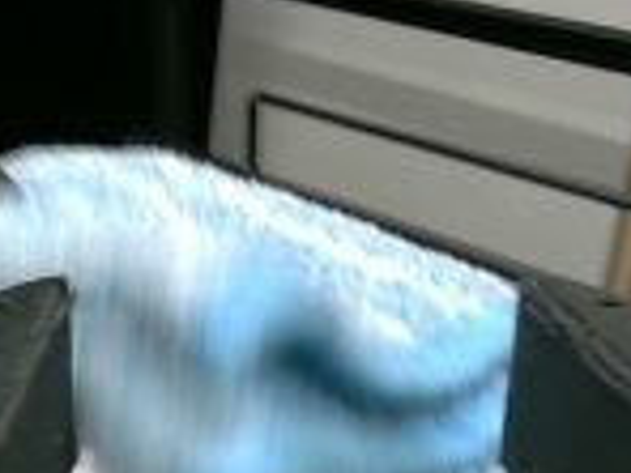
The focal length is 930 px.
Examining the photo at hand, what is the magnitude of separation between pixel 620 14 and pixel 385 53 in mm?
409

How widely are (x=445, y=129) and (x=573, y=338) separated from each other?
153.2cm

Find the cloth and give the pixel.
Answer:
(270, 394)

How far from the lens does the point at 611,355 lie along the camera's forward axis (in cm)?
8.2

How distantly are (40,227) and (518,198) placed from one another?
143.6cm

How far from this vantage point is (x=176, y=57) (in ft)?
5.23

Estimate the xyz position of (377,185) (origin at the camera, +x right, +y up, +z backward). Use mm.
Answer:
(107, 92, -1723)

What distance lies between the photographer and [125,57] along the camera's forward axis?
160.7 centimetres

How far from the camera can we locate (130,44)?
158.6 centimetres

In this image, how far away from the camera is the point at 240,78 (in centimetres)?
186.0

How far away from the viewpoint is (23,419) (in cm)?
7.9

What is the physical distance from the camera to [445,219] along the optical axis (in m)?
1.65

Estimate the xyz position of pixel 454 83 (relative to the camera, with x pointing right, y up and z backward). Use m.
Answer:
(0.219, 0.247, -1.554)

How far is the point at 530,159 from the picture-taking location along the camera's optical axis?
1.51 m
